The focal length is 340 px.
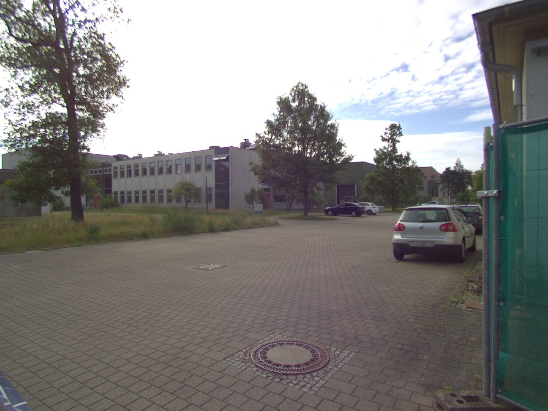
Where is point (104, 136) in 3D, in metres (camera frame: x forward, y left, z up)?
(23.60, 11.88, 4.69)

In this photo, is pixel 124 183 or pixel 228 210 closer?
pixel 228 210

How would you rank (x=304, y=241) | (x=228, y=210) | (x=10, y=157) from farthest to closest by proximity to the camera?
(x=228, y=210)
(x=10, y=157)
(x=304, y=241)

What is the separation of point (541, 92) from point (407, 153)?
52672 millimetres

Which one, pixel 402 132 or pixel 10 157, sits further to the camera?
pixel 402 132

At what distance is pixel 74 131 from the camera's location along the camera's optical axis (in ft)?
61.2

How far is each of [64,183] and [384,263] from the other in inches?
731

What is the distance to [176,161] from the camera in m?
46.4

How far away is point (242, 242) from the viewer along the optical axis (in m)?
13.6

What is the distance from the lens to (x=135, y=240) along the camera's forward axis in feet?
44.1

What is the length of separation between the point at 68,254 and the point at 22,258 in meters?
1.13

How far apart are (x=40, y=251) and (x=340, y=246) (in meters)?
9.90

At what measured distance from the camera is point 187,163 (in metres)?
45.1

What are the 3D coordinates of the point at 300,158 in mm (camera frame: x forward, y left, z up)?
(29594, -2323, 3971)

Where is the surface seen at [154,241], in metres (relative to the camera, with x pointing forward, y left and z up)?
(13.27, 4.67, -1.40)

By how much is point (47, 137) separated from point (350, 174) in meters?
68.5

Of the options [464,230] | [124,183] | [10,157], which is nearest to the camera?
[464,230]

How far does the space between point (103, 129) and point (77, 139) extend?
12.5ft

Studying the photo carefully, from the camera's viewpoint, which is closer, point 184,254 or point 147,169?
point 184,254

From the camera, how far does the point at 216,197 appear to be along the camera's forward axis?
42460mm

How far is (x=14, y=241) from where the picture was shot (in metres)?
11.1

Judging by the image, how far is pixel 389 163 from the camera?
52.9 m

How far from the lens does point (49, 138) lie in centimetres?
1753
